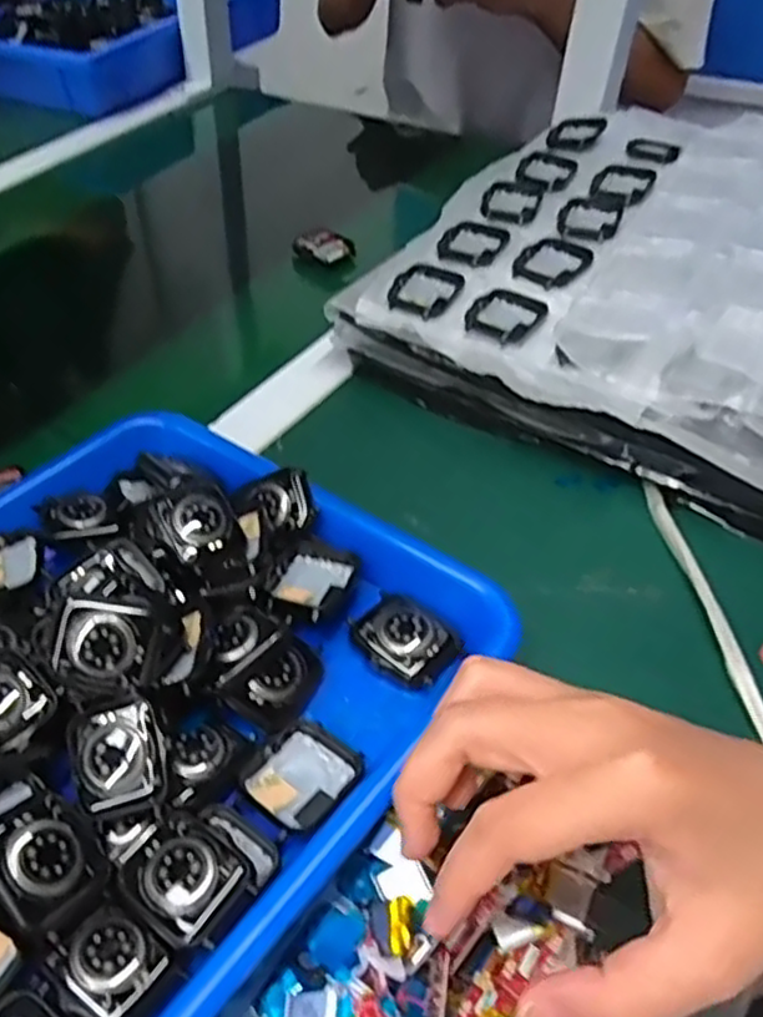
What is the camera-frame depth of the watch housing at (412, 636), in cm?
33.8
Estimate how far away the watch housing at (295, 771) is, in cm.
30.1
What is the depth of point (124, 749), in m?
0.282
